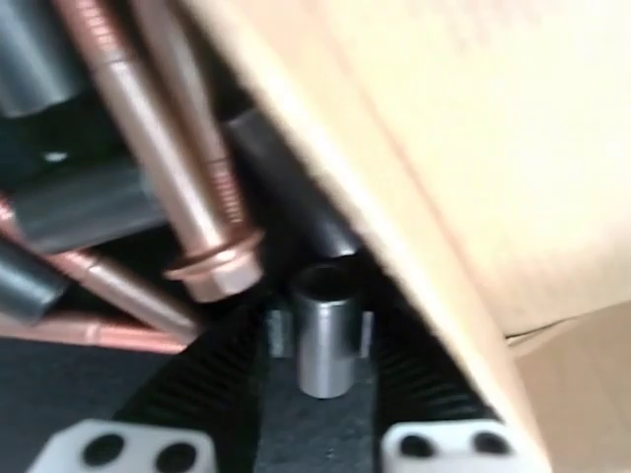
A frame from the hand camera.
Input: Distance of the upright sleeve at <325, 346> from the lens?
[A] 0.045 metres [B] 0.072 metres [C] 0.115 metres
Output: [C]
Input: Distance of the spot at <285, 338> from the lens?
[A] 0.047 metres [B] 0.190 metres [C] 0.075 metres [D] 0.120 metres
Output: [D]
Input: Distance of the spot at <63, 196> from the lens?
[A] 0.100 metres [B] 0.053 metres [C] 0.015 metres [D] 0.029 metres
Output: [A]
